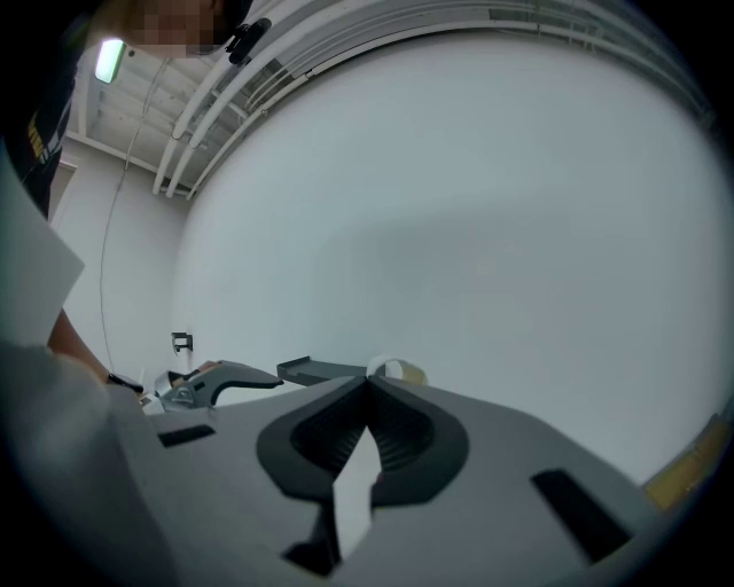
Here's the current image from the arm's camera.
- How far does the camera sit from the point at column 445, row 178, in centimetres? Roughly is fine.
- Somewhere near 26 centimetres.
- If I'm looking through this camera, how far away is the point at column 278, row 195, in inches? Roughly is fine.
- Roughly 18 inches from the viewpoint.
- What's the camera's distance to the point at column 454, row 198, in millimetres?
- 255 millimetres.
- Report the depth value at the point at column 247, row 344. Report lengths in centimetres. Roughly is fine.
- Depth: 44 centimetres.
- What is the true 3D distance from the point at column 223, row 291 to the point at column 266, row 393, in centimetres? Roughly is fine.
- Somewhere around 42 centimetres.
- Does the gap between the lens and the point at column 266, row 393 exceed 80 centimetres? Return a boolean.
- False
